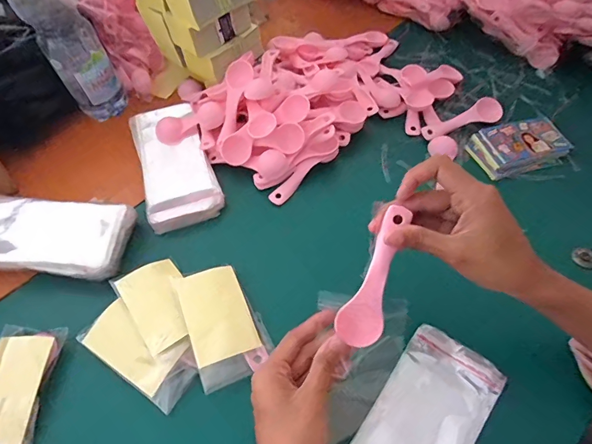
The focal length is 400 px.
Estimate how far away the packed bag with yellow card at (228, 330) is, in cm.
38.8
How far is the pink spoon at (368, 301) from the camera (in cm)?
30.5
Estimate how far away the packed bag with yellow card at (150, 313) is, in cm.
39.7
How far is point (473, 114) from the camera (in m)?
0.521
